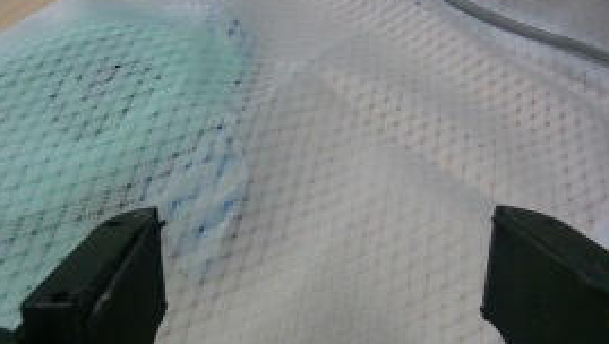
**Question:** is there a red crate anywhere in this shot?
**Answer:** No, no red crate.

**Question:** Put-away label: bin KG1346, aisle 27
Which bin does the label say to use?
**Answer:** The label says bin KG1346.

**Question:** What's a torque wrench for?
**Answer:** It tightens bolts or nuts to a set torque.

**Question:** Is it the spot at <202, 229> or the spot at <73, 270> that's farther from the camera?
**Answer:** the spot at <202, 229>

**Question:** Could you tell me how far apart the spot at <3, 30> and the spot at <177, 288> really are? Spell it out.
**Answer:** eighteen centimetres

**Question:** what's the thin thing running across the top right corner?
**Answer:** A grey cable or cord.

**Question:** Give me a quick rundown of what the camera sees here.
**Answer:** A whitish, see-through sheet with a diamond mesh pattern covers most of the view. Something pale green with blue marks shows on the left, and a grey cable runs across the top right. Two dark gripper fingers reach in from the lower corners.

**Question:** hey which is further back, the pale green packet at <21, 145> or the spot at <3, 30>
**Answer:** the spot at <3, 30>

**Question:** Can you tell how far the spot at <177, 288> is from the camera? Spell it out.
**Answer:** seventeen centimetres

